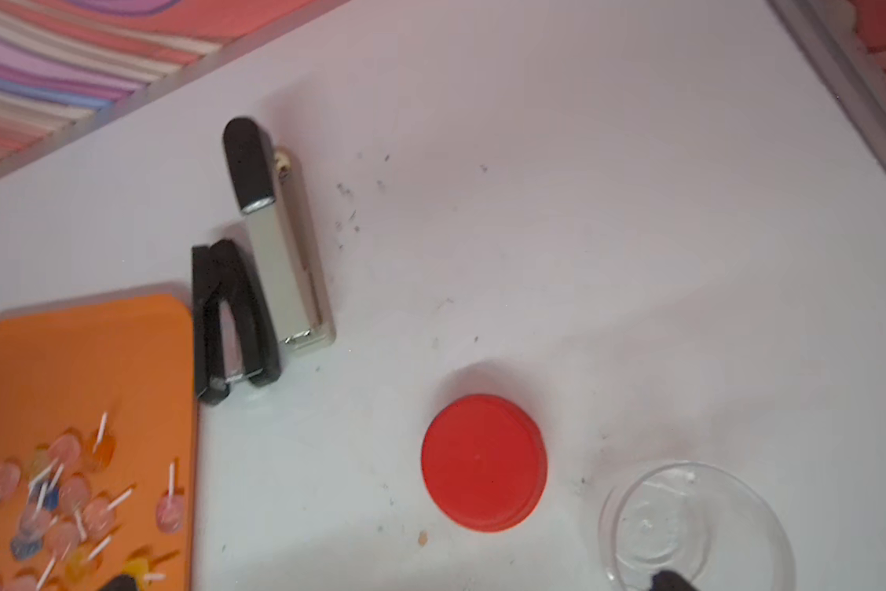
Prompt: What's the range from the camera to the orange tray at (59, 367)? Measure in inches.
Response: around 16.5 in

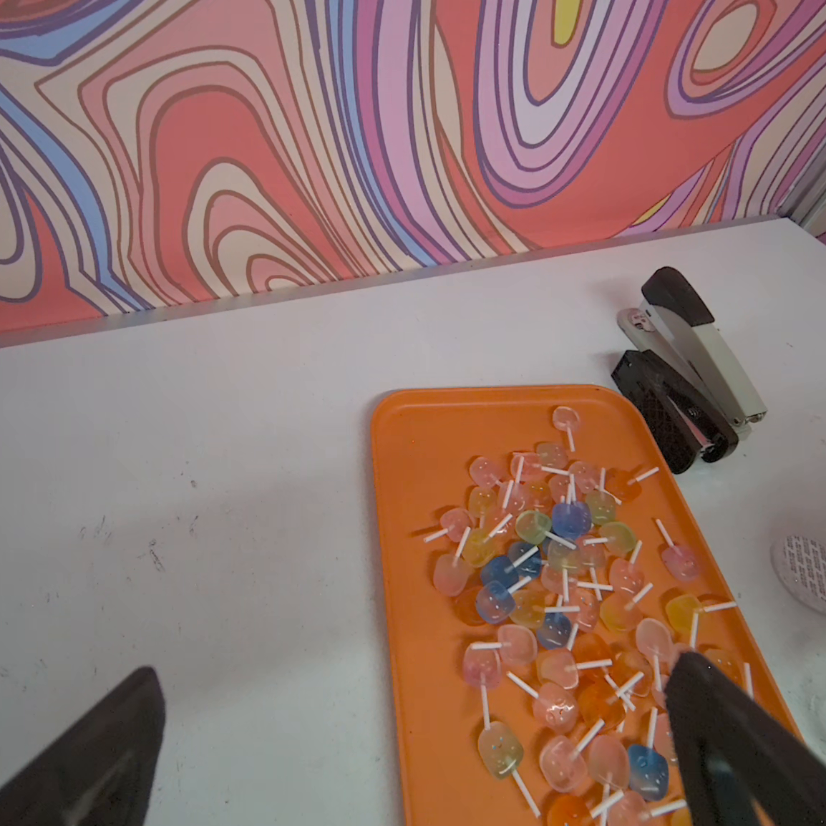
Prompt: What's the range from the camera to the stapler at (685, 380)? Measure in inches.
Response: around 15.8 in

